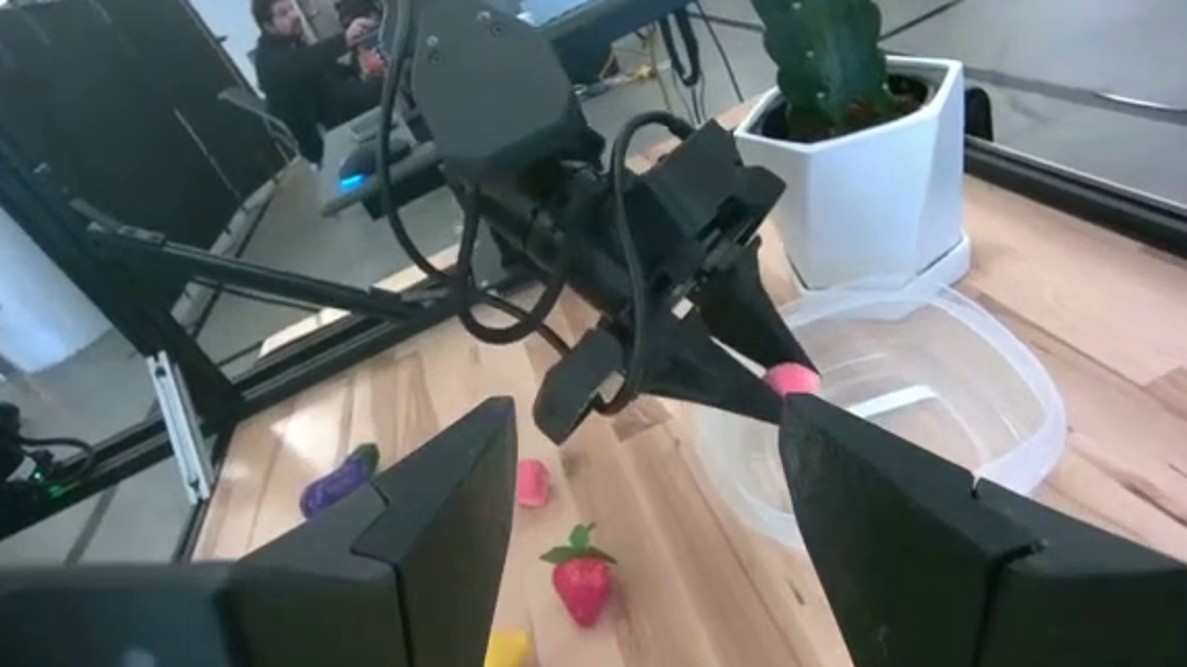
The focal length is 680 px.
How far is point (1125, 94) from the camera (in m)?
2.15
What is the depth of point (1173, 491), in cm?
30.6
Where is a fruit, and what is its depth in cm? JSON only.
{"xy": [581, 576], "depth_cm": 36.1}
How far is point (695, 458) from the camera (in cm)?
43.2
